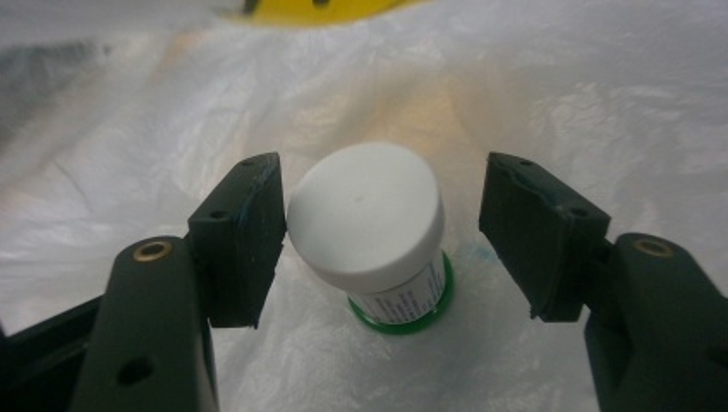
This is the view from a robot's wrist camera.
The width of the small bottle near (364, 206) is 3 cm.
